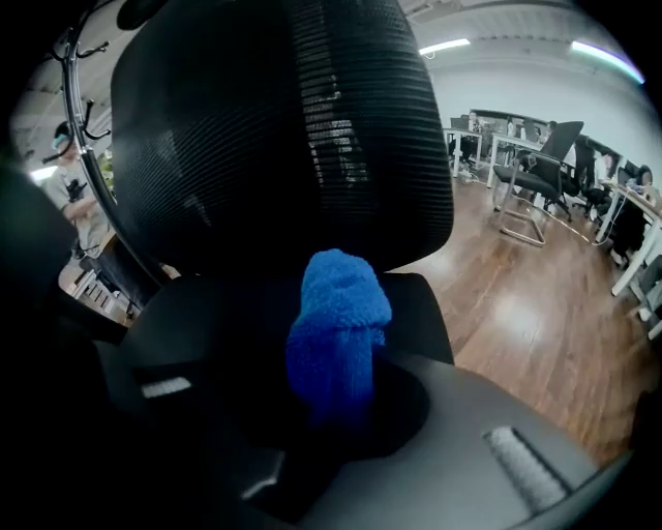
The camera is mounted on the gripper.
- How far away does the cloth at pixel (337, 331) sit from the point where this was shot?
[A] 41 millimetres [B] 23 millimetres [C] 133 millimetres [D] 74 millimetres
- [D] 74 millimetres
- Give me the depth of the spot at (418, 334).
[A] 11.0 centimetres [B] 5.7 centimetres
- [A] 11.0 centimetres
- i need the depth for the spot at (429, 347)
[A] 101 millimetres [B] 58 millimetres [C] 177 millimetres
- [A] 101 millimetres
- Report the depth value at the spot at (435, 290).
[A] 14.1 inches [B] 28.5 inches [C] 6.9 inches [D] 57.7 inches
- [B] 28.5 inches
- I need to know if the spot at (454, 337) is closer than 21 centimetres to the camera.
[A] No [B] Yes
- [A] No
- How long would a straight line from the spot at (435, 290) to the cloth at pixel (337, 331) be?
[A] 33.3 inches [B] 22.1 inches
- [A] 33.3 inches
